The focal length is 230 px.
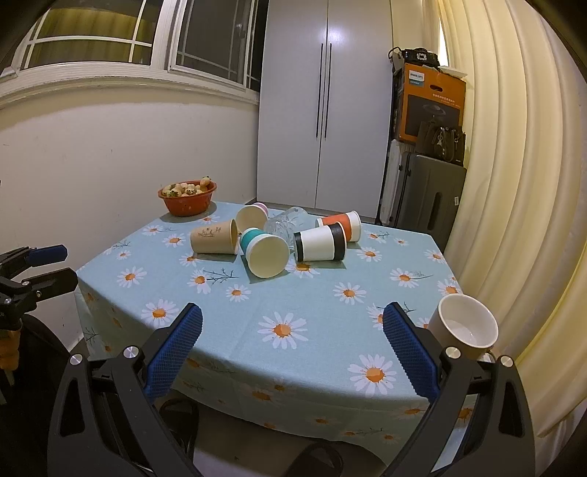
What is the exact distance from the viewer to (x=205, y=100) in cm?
98.6

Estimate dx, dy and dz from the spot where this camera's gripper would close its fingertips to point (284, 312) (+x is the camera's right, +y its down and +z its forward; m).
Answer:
(-0.010, 0.062, 0.186)

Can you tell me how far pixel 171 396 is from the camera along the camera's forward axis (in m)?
0.477

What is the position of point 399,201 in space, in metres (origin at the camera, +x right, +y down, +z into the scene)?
(0.667, -0.261, 1.251)

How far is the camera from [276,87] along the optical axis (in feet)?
4.726

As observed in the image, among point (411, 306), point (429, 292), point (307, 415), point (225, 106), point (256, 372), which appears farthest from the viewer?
point (225, 106)

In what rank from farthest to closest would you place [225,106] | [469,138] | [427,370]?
[225,106] > [469,138] > [427,370]

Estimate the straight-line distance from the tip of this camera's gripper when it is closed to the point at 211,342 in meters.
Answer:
0.185

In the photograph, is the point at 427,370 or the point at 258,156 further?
the point at 258,156

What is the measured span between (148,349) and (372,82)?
180.9 centimetres

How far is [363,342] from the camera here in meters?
0.267

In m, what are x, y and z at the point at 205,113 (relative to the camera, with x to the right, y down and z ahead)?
(-0.471, -0.719, 1.029)

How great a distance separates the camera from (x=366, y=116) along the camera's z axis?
4.546ft

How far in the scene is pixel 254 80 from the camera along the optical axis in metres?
1.425

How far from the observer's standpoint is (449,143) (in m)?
0.923

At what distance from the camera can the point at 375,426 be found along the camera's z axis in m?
0.221

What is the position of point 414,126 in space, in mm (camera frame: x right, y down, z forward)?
(763, -721, 1096)

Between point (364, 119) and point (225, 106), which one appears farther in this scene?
point (364, 119)

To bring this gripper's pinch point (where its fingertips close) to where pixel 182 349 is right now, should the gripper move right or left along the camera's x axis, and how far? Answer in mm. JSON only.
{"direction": "left", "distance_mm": 50}

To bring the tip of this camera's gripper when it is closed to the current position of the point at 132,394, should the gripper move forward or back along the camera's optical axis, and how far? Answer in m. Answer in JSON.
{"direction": "back", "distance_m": 0.085}

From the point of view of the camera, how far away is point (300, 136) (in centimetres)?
158.5

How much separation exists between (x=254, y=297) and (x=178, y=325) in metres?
0.257

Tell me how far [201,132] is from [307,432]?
1.321 meters

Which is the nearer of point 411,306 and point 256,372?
point 256,372

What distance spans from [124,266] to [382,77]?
1814mm

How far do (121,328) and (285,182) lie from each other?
1636 mm

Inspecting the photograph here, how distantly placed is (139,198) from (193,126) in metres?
0.481
